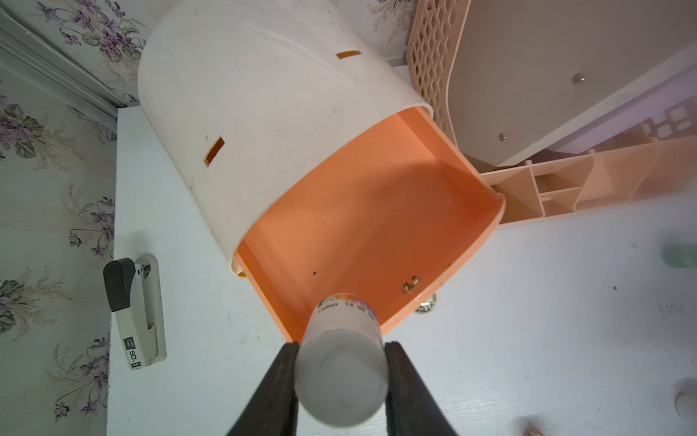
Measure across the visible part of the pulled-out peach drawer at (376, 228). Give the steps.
Real span ≈ 18.7 cm
Edge pixels: (274, 319), (458, 155)
Apparent span = √((458 − 274)² + (319 − 155)²) = 246 px
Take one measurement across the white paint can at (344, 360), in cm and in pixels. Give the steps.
Real span ≈ 3.0 cm
Edge pixels: (295, 360), (387, 360)
Apparent span = 387 − 295 = 92 px
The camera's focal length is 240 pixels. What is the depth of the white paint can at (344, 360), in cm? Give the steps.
Distance from the camera = focal length × real span ÷ apparent span = 240 × 3.0 ÷ 92 = 7.8 cm
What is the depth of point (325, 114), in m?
0.15
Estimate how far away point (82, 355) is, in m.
0.38
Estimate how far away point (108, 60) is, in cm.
40.2
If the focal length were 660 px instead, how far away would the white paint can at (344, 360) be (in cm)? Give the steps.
Distance from the camera = focal length × real span ÷ apparent span = 660 × 3.0 ÷ 92 = 21.5 cm
